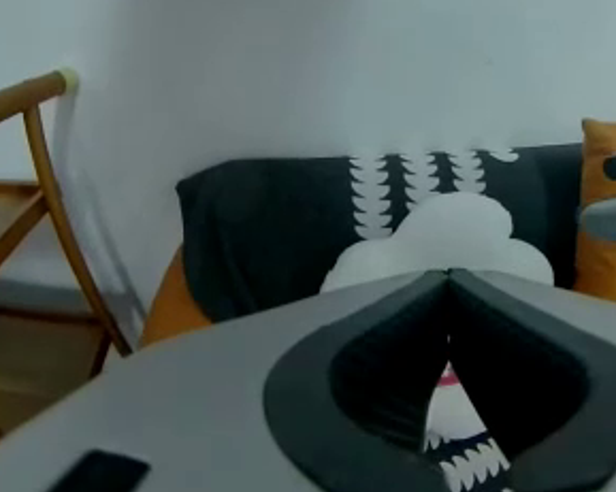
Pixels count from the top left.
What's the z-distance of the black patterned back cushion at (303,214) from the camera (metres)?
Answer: 0.401 metres
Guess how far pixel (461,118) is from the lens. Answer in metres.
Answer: 0.373 metres
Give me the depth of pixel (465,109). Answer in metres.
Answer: 0.364 metres
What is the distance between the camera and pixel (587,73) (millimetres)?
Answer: 309 millimetres
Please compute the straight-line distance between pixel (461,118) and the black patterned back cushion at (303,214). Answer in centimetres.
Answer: 24.0 centimetres
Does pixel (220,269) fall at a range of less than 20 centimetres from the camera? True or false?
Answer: False
